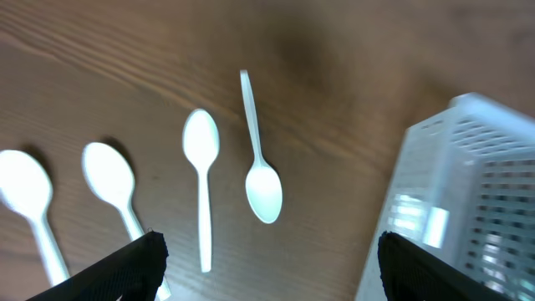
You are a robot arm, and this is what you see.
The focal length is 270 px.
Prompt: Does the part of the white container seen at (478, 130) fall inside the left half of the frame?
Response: no

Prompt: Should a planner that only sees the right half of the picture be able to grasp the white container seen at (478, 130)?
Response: yes

